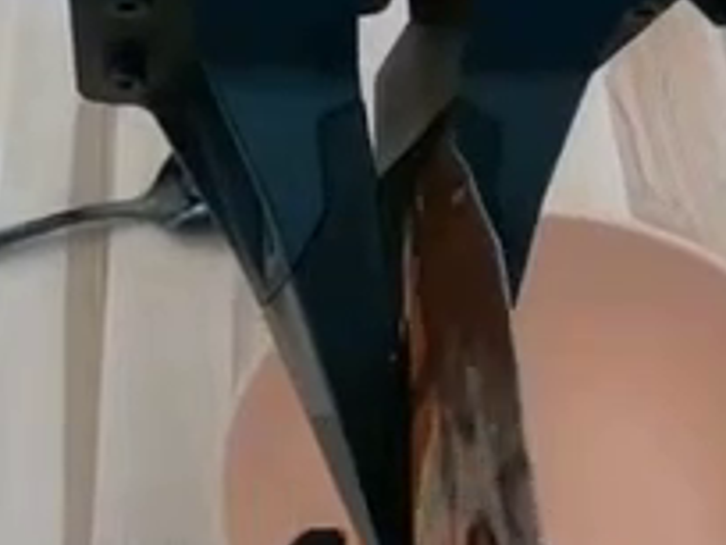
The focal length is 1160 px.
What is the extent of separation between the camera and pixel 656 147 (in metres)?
0.40

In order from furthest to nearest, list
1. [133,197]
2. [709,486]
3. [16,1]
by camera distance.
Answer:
[16,1] → [133,197] → [709,486]

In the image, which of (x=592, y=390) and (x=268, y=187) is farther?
(x=592, y=390)

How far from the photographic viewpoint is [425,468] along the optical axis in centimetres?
12.2

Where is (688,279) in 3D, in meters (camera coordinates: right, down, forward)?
(0.081, 0.002, 0.294)

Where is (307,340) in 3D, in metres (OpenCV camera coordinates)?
(-0.006, 0.008, 0.131)

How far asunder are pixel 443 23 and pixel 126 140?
0.997ft

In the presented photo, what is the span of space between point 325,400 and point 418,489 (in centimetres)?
1.5

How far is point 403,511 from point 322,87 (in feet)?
0.16

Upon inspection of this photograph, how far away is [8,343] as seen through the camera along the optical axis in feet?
1.27

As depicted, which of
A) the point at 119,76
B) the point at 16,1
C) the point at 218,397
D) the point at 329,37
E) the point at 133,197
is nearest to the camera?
the point at 329,37

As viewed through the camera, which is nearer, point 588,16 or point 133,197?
point 588,16

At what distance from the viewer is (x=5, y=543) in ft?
1.14

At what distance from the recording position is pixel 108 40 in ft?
0.46

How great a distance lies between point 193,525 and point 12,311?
106 mm

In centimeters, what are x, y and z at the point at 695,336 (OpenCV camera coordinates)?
(8.4, 1.7, 29.7)

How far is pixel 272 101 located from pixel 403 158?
0.089 ft

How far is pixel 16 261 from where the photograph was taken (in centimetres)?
40.6

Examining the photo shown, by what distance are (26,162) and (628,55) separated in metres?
0.22

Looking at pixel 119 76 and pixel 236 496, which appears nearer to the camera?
pixel 119 76

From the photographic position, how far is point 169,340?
382 millimetres

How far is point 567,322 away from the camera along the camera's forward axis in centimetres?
31.7

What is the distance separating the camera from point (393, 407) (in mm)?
132
